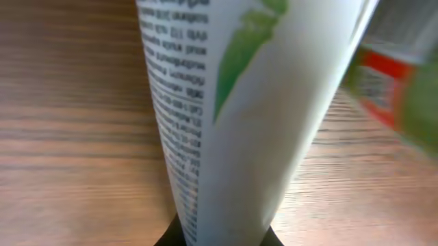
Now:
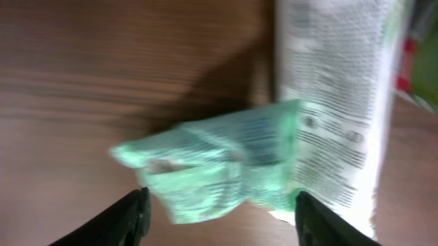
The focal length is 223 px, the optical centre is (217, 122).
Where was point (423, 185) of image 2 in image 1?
[408, 199]
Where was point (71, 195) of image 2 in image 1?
out of view
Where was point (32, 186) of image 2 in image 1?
out of view
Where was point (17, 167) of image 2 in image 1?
out of view
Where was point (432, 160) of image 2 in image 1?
[422, 175]
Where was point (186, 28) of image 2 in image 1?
[110, 22]
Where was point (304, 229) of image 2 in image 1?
on the gripper
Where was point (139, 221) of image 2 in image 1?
on the gripper
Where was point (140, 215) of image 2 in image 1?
on the gripper
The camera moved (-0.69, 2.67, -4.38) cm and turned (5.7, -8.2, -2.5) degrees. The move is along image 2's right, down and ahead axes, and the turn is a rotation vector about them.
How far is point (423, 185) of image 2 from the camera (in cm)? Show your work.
In image 1: (408, 199)
Lens distortion: small
Corrected for the turn = (408, 199) rotated by (-5.7, 8.2, 2.5) degrees = (478, 250)
Disparity in y = 250 - 185 = 65 px
Pixels from centre = 250 - 122 = 128 px
Depth = (focal length · move down - pixels from centre · move ahead) / disparity = (223 · 2.67 - 128 · (-4.38)) / 65 = (595.41 - (-560.64)) / 65 = 1156.05 / 65 = 17.8 cm
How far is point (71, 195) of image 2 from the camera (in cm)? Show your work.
In image 1: out of view, so can't triangulate
Depth by eye ≈ 19.5 cm
